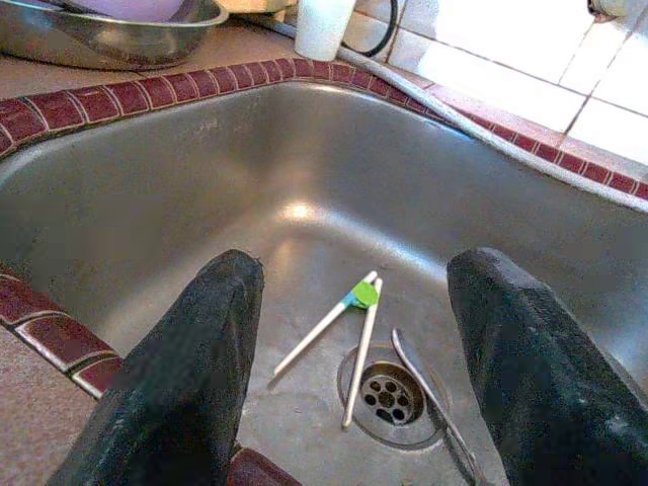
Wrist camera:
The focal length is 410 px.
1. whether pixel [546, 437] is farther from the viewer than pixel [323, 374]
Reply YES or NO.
NO
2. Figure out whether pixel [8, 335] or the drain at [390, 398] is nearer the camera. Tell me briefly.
Pixel [8, 335], it seems.
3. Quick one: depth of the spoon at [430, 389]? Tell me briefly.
Estimated at 12.4 in.
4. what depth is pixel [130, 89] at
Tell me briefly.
Roughly 8.7 in from the viewpoint.
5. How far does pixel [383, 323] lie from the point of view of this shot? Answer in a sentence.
Its depth is about 13.9 in.
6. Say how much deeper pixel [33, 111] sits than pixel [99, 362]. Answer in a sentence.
It's 3.4 in deeper.
